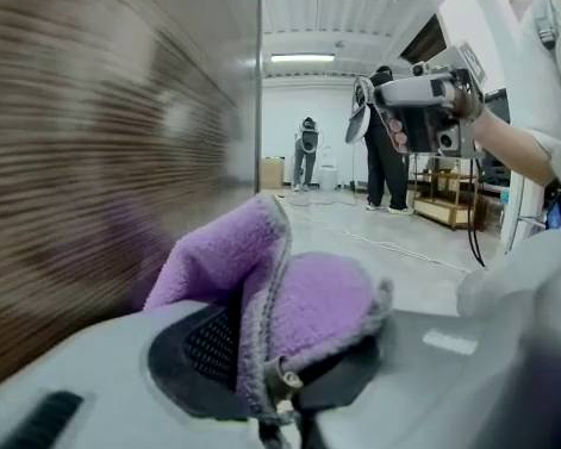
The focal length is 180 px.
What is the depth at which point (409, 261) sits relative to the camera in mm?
835

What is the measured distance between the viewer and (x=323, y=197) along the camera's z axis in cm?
285.1

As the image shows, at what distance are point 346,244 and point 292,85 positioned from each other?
14.155 ft

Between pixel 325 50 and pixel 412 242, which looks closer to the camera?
pixel 412 242

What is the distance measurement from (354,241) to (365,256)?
21.4cm

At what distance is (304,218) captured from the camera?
63.14 inches

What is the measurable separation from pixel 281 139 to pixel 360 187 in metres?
2.201

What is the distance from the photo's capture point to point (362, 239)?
1.136m

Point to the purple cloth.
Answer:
(276, 286)

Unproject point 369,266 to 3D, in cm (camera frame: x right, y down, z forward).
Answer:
(41.5, 19.8, 81.9)

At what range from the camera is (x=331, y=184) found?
13.669ft

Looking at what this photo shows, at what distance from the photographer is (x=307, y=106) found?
382.2 centimetres

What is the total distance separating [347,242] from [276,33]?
138.76 inches

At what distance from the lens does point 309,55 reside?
2.389m

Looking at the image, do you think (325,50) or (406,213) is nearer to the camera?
(406,213)

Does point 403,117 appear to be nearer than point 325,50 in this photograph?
Yes

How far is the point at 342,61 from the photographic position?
9.468ft

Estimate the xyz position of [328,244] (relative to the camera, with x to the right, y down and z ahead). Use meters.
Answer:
(0.281, 0.121, 1.076)
